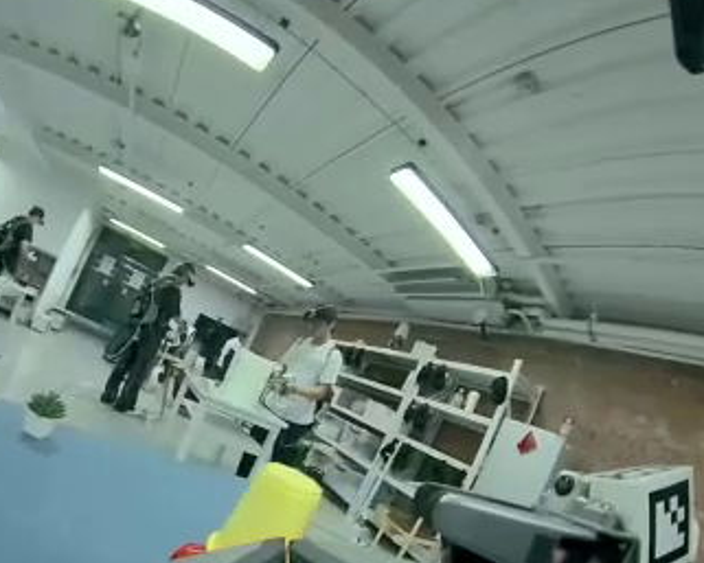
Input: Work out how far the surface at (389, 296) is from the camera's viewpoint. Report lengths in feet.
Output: 16.2 feet
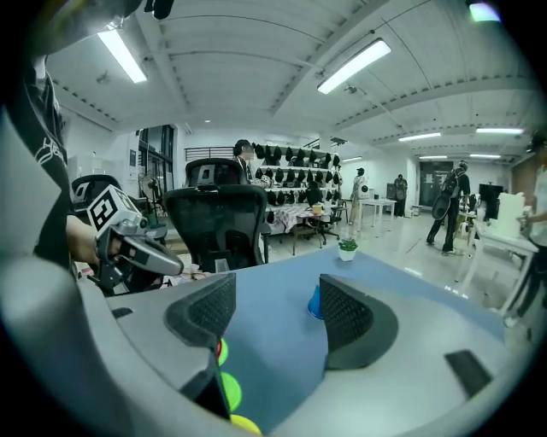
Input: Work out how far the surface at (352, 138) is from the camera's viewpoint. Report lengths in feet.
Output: 11.8 feet
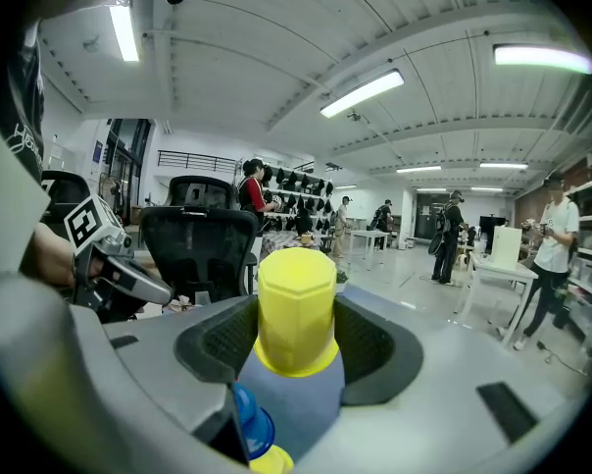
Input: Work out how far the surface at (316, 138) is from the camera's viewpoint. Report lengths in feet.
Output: 10.4 feet
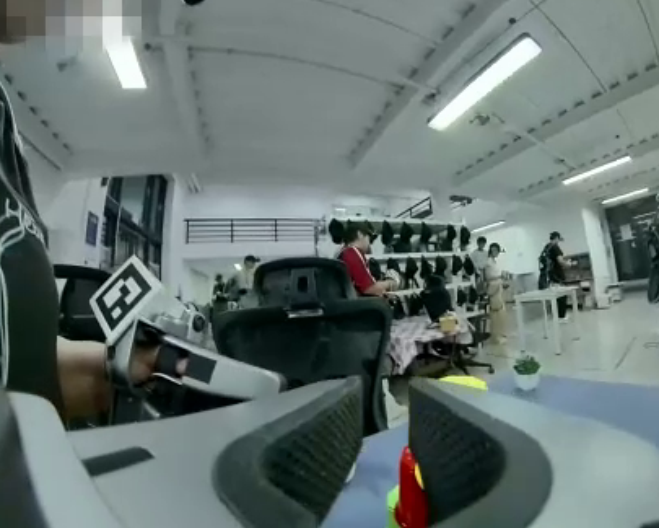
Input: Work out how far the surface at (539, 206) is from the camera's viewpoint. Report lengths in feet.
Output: 13.1 feet
